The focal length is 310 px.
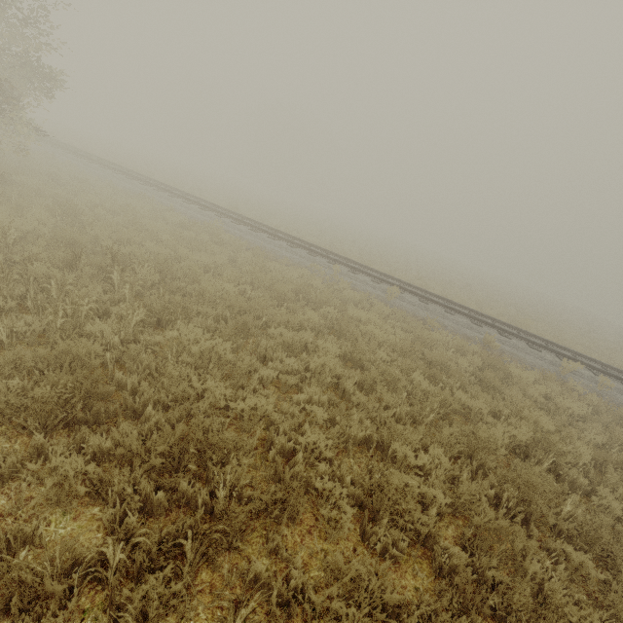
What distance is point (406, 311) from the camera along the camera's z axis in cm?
1162

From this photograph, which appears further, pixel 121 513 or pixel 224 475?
pixel 224 475

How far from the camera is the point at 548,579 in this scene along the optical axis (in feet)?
12.0

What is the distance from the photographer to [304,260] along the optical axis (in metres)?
13.6

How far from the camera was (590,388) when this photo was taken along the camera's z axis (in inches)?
396

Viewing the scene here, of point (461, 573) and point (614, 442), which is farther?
point (614, 442)

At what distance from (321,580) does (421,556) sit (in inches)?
51.3

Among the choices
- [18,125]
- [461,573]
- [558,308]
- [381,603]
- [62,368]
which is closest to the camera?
[381,603]

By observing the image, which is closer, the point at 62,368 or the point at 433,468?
the point at 62,368

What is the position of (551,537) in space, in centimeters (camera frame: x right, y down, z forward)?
(314, 296, 407)

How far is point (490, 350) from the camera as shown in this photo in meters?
10.7

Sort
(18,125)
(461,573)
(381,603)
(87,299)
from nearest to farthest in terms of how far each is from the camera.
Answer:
(381,603) → (461,573) → (87,299) → (18,125)

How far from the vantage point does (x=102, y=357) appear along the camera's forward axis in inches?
175

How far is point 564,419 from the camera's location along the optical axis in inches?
282

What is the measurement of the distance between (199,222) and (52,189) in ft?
15.9

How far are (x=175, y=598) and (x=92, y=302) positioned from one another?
473cm

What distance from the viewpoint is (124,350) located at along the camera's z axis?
4988 millimetres

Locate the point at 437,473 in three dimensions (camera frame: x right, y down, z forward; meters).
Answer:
(1.74, 2.24, 4.30)

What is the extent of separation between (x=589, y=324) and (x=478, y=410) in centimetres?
3101

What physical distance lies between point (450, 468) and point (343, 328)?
14.8 feet

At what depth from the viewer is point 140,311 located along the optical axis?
17.3ft

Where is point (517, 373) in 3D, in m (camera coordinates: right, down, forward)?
(5.91, 1.78, 8.95)
